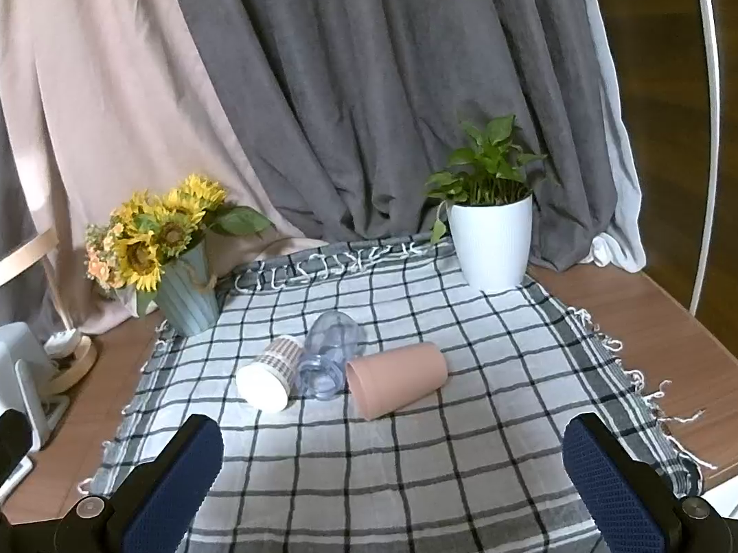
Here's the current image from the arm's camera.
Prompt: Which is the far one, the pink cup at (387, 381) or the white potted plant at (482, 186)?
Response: The white potted plant.

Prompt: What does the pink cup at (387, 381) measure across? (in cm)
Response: Around 6.6 cm.

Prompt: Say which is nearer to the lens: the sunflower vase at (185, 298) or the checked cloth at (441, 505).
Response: The checked cloth.

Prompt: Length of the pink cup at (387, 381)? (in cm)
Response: Around 11.9 cm.

